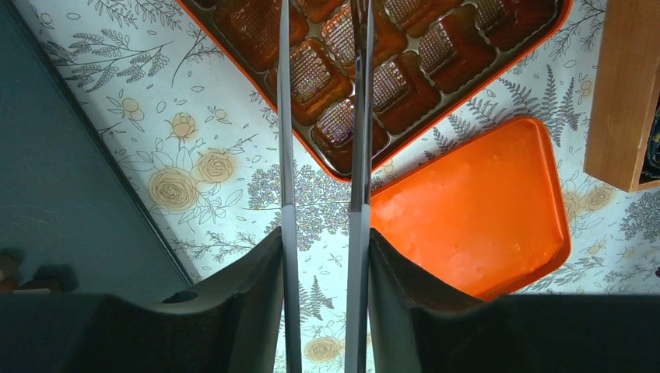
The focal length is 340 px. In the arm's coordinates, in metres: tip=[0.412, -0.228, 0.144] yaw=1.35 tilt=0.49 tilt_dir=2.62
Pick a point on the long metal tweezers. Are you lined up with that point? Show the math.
Long metal tweezers: pixel (292, 301)
Where the gripper would land: (303, 148)
Offset right in the picture ≈ -0.018 m
Offset up in the picture ≈ -0.012 m
Picture right, in the arm's axes = (cos(yaw), sin(yaw)) = (cos(1.35), sin(1.35)) = (0.219, 0.976)
Picture up, in the arm's axes = (-sin(yaw), cos(yaw)) = (-0.976, 0.219)
Move = offset right · picture right + offset up · picture up = -0.018 · (0.219, 0.976) + (-0.012) · (-0.976, 0.219) = (0.008, -0.020) m
Goal = tip + move = (0.412, -0.228) + (0.008, -0.020) = (0.420, -0.248) m
Length of the move = √(0.008² + (-0.020)²) = 0.022 m
Lined up (within 0.02 m)? 0.022 ≥ 0.02, so no
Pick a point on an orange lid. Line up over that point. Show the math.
Orange lid: pixel (471, 215)
Where the gripper would land: (303, 148)
Offset right in the picture ≈ 0.157 m
Offset up in the picture ≈ -0.071 m
Picture right, in the arm's axes = (cos(yaw), sin(yaw)) = (cos(1.35), sin(1.35)) = (0.219, 0.976)
Picture up, in the arm's axes = (-sin(yaw), cos(yaw)) = (-0.976, 0.219)
Move = offset right · picture right + offset up · picture up = 0.157 · (0.219, 0.976) + (-0.071) · (-0.976, 0.219) = (0.104, 0.138) m
Goal = tip + move = (0.412, -0.228) + (0.104, 0.138) = (0.516, -0.090) m
Length of the move = √(0.104² + 0.138²) = 0.173 m
Lined up before moving (within 0.02 m)? 0.173 ≥ 0.02, so no
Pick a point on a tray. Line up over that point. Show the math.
Tray: pixel (450, 42)
Where the gripper would land: (303, 148)
Offset right in the picture ≈ 0.103 m
Offset up in the picture ≈ 0.080 m
Picture right, in the arm's axes = (cos(yaw), sin(yaw)) = (cos(1.35), sin(1.35)) = (0.219, 0.976)
Picture up, in the arm's axes = (-sin(yaw), cos(yaw)) = (-0.976, 0.219)
Move = offset right · picture right + offset up · picture up = 0.103 · (0.219, 0.976) + 0.080 · (-0.976, 0.219) = (-0.056, 0.118) m
Goal = tip + move = (0.412, -0.228) + (-0.056, 0.118) = (0.356, -0.110) m
Length of the move = √((-0.056)² + 0.118²) = 0.131 m
Lined up before moving (within 0.02 m)? 0.131 ≥ 0.02, so no
